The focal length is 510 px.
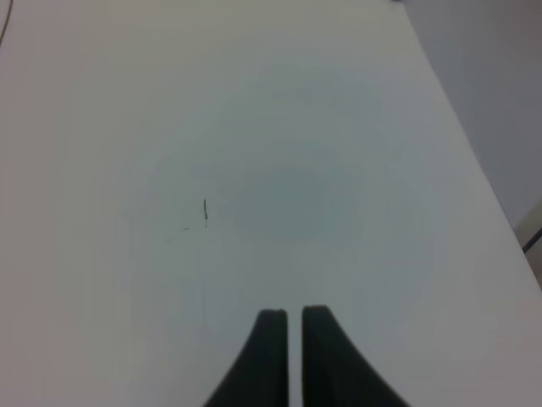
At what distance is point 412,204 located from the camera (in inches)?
19.42

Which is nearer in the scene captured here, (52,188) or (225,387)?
(225,387)

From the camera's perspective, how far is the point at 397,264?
446mm

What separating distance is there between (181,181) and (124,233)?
0.07 meters

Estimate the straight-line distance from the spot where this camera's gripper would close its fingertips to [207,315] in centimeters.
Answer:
27.9

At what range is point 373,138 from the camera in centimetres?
54.7

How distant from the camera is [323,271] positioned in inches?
16.92

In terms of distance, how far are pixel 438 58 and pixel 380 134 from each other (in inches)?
6.18

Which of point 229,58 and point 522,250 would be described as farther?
point 229,58

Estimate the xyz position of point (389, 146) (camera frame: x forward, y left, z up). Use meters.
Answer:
(0.543, -0.122, 0.061)

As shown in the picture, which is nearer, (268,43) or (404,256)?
(404,256)

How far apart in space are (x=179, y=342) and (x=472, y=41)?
43.9cm

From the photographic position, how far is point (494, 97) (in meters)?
0.53

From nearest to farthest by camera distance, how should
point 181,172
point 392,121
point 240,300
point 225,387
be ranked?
point 225,387 < point 240,300 < point 181,172 < point 392,121

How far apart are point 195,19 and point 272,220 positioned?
318 millimetres

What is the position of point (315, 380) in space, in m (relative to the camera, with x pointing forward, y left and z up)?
(0.094, -0.008, -0.032)

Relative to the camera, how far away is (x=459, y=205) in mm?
502

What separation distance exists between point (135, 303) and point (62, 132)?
195 millimetres

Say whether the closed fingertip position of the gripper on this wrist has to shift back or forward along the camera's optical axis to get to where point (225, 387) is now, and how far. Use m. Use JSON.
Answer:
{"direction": "back", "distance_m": 0.037}

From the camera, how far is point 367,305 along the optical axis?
41.5 cm

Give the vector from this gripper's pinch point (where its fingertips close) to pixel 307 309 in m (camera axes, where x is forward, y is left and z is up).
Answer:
(0.283, -0.025, -0.052)

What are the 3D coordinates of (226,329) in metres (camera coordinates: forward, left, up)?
(0.384, 0.034, -0.093)

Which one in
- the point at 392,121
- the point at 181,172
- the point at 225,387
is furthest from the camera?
the point at 392,121

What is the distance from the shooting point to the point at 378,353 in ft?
1.28

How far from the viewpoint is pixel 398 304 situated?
1.378ft

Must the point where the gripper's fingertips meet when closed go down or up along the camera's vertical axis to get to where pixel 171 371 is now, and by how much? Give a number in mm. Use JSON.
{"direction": "down", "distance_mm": 85}

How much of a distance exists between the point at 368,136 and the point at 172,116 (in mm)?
205
